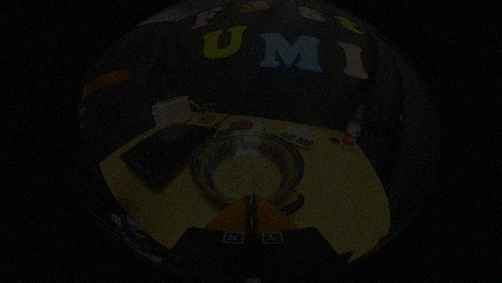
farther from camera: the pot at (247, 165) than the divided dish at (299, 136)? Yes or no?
no
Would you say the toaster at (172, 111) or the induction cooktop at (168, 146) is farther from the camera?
The toaster sits farther back.
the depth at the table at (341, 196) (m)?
Roughly 0.246 metres from the viewpoint.
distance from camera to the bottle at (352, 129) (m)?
Estimated at 0.395 metres.
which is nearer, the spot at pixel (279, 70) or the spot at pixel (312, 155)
The nearer one is the spot at pixel (312, 155).
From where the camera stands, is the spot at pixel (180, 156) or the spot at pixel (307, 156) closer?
The spot at pixel (180, 156), it seems.
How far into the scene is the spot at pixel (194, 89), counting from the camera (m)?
0.780 metres from the camera.
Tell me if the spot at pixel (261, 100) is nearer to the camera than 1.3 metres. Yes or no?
yes
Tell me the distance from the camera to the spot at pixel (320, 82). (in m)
Depth: 0.551 metres.
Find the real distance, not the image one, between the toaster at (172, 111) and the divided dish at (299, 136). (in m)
approx 0.657 metres
